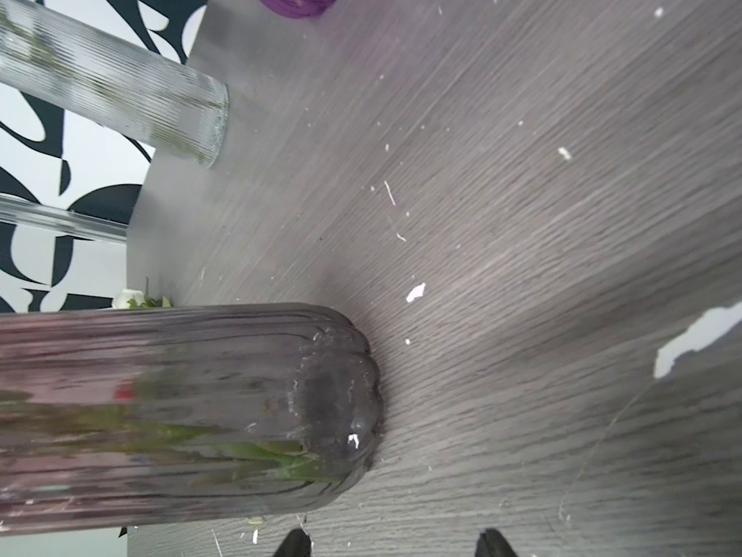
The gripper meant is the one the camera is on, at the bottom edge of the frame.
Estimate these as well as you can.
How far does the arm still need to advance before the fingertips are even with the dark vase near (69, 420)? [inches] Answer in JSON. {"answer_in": 1.9}
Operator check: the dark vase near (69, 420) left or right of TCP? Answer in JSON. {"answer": "left"}
